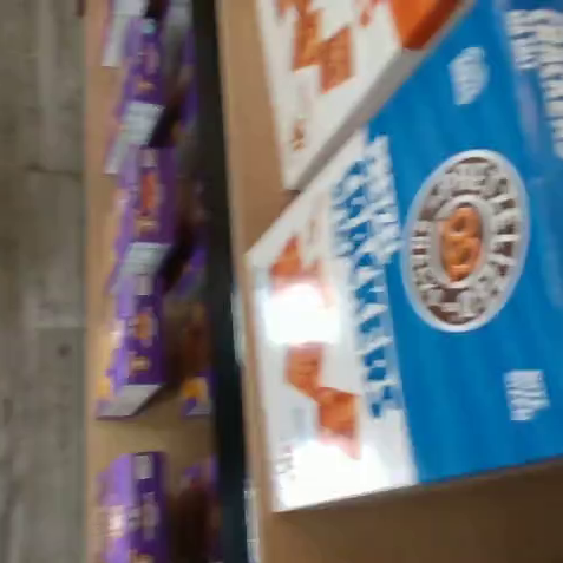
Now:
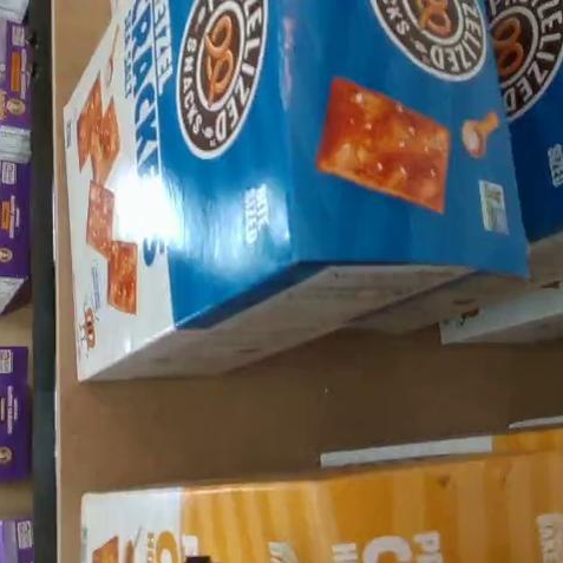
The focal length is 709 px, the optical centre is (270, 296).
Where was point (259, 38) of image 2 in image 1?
[513, 234]
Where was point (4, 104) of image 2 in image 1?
[138, 223]
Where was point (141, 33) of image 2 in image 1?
[353, 206]
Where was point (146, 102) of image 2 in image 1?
[366, 268]
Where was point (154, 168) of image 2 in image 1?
[379, 329]
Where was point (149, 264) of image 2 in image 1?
[376, 417]
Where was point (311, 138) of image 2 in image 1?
out of view
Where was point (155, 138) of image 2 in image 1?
[379, 303]
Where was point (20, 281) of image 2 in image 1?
[156, 386]
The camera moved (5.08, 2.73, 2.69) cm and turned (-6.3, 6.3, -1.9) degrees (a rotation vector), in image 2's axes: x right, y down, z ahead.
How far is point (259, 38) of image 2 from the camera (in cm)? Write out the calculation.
Same point in image 1: (513, 234)
Lens distortion: small
Without the rotation = (513, 234) rotated by (6.3, -6.3, 1.9) degrees = (435, 164)
Parallax in x = 435 - 259 = 176 px
Pixels from centre = 435 - 270 = 165 px
Depth = (focal length · move right - pixels from centre · move ahead) / parallax = (709 · 5.08 - 165 · 2.69) / 176 = (3601.72 - 443.85) / 176 = 3157.87 / 176 = 17.9 cm
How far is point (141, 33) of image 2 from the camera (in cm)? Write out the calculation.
Same point in image 1: (353, 206)
Lens distortion: small
Without the rotation = (353, 206) rotated by (6.3, -6.3, 1.9) degrees = (280, 128)
Parallax in x = 280 - 141 = 139 px
Pixels from centre = 280 - 270 = 10 px
Depth = (focal length · move right - pixels from centre · move ahead) / parallax = (709 · 5.08 - 10 · 2.69) / 139 = (3601.72 - 26.9) / 139 = 3574.82 / 139 = 25.7 cm
